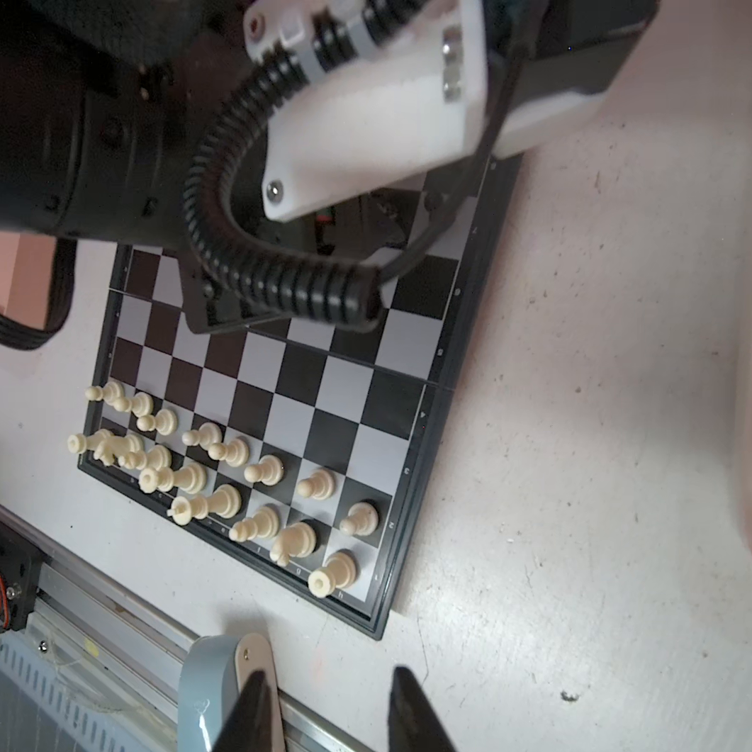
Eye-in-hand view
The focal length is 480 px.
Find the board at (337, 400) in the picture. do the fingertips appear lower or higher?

In the picture, the fingertips appear lower than the board at (337, 400).

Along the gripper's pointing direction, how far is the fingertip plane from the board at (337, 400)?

171 mm along the approach axis.

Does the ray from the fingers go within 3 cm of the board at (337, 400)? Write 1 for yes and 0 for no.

1

